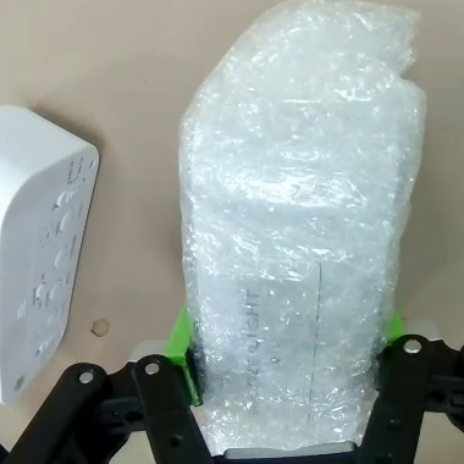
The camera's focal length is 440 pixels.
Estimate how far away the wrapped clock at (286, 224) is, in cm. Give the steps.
Physical span ~ 5.2 cm
Opposite edges: (182, 224), (404, 224)
Apparent span = 404 - 182 = 222 px
Depth = focal length * physical span / apparent span = 440 * 5.2 / 222 = 10.3 cm
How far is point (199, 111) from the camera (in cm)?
9.9
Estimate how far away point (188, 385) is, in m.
0.110
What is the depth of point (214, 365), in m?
0.112
